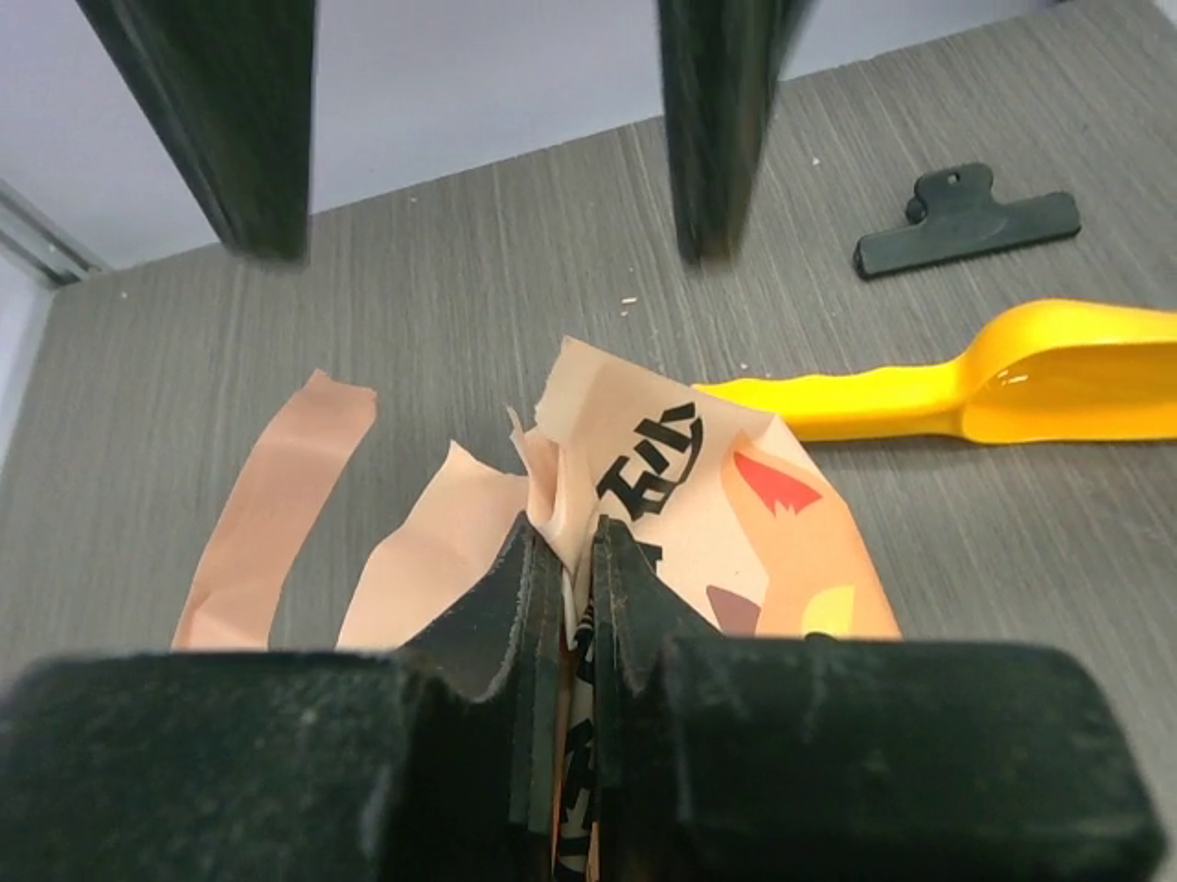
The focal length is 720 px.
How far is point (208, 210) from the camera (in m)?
0.11
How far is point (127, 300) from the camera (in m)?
0.47
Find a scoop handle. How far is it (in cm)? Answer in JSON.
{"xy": [885, 403], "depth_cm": 28.8}
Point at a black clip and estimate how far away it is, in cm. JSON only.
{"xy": [953, 212], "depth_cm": 34.4}
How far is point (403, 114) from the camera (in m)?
0.45
